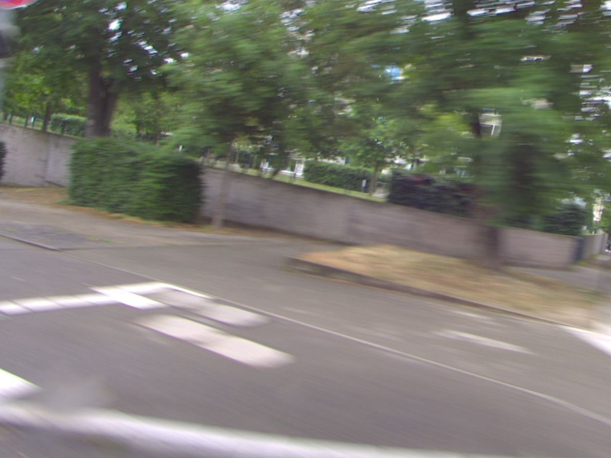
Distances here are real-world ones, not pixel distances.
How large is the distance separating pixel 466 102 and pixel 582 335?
543 cm

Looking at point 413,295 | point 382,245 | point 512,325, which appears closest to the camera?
point 512,325

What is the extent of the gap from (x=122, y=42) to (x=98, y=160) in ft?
13.9

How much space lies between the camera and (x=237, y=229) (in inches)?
617

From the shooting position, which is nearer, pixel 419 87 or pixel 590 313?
pixel 590 313

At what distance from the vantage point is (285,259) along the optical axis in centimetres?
1085

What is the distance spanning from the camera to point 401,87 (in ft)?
32.7

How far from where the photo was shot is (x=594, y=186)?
27.9 ft

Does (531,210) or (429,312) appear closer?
(429,312)

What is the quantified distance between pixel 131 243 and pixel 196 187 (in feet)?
13.7

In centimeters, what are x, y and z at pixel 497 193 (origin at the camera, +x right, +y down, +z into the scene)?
(334, -59, 941)

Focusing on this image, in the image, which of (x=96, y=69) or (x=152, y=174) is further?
(x=96, y=69)

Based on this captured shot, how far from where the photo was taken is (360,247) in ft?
39.6

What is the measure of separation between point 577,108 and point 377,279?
13.9 feet

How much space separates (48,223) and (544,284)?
33.9ft

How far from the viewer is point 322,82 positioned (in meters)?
17.1

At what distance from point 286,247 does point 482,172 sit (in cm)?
502

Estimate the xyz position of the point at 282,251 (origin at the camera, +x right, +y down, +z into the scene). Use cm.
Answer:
(-45, 45, 1199)

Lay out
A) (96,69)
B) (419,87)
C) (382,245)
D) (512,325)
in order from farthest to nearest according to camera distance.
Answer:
(96,69), (382,245), (419,87), (512,325)

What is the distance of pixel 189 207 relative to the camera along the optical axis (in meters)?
15.0

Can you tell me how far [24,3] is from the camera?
5.46 metres

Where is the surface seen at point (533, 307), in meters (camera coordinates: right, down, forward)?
(3.49, 1.17, 8.22)

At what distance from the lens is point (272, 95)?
14415 millimetres
